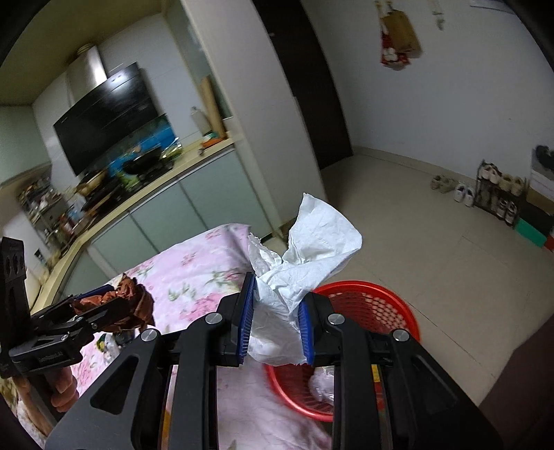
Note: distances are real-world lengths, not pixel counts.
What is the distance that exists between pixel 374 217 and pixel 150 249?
149.8 centimetres

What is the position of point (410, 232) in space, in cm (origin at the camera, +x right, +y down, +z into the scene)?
(83.4, 3.1, 112.3)

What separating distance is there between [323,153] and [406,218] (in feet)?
4.059

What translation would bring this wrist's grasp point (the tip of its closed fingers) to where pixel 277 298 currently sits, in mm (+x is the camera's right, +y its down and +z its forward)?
(0, -1, -26)

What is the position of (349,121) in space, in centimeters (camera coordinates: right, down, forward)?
(82.5, -118.0, 206.2)

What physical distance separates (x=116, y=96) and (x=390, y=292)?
1.845m

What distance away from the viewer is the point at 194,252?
0.493 metres

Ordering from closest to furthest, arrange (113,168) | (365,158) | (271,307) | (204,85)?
(271,307)
(204,85)
(113,168)
(365,158)

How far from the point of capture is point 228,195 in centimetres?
128.4

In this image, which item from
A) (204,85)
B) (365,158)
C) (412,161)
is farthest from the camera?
(365,158)

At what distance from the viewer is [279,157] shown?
40.66 inches

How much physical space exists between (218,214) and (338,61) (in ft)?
6.148

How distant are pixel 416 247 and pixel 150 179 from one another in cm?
164.7

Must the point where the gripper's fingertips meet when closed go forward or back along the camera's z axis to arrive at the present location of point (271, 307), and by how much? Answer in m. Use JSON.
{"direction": "back", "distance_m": 0.025}

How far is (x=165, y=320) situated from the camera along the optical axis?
0.343 meters

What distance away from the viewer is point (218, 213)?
51.33 inches

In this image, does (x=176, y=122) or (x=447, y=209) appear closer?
(x=447, y=209)

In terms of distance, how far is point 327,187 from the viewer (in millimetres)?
1877

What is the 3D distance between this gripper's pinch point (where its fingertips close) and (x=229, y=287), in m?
0.260

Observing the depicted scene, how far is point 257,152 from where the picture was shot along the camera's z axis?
0.976m

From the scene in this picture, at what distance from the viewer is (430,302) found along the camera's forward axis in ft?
2.477

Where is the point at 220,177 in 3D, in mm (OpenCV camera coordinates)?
(-322, -296, 1214)

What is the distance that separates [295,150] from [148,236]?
1.003 m

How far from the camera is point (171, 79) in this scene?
1220mm

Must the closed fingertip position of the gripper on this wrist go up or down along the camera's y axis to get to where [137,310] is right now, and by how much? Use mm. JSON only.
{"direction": "down", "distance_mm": 33}

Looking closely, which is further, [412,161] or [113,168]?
[412,161]
